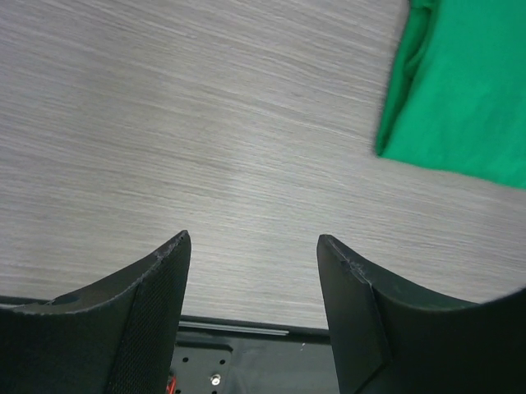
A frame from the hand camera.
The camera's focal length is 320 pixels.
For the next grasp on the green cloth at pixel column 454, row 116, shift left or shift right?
right
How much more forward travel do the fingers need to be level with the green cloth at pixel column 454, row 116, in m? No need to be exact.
roughly 0.21 metres
